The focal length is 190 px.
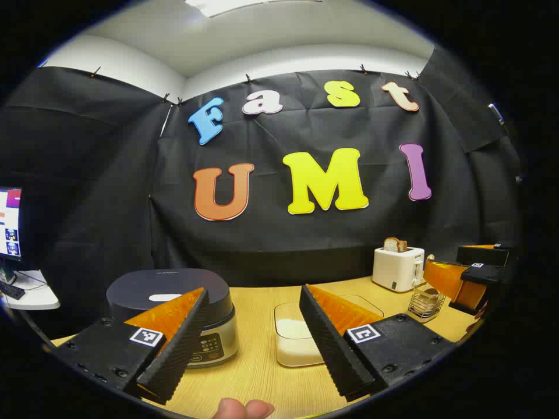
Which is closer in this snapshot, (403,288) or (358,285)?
(403,288)

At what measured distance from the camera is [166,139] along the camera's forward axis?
2.918 feet

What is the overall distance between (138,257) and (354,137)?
119.2 cm

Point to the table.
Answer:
(258, 372)

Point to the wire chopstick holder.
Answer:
(425, 301)

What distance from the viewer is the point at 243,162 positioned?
2.644ft

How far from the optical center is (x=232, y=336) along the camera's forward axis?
0.208 metres

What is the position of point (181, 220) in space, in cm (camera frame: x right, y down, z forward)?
(-44.8, 6.0, 76.0)

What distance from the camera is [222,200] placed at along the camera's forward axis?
0.778m

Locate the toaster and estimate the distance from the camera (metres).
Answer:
(397, 267), 0.466 metres

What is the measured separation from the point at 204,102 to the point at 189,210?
0.782 m

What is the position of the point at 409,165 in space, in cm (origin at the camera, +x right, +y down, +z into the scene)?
(55.2, -20.6, 61.7)

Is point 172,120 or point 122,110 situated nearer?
point 122,110

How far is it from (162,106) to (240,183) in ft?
2.924

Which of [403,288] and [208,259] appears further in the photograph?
[208,259]

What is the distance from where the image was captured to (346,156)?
68.4 centimetres

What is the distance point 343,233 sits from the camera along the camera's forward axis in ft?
2.215

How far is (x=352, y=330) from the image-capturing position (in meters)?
0.070

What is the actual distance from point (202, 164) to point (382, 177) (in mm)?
837

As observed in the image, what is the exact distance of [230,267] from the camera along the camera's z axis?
2.382 ft
